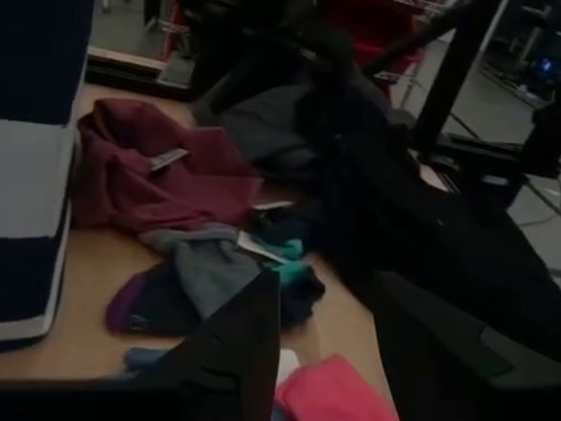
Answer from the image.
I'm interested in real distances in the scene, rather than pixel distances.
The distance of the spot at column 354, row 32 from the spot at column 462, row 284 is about 1866 millimeters.
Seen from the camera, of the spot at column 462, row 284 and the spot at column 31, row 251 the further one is the spot at column 462, row 284.
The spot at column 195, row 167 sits 464 millimeters from the camera.
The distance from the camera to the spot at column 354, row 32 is 1988 millimeters.
